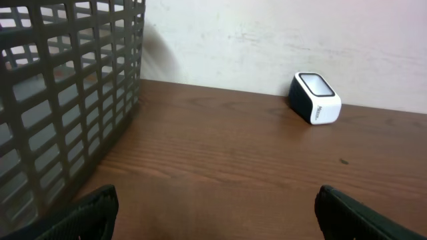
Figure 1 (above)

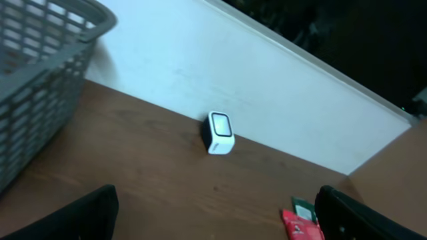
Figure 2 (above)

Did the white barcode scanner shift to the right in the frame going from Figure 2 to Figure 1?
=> Yes.
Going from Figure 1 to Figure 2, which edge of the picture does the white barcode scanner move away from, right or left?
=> Right.
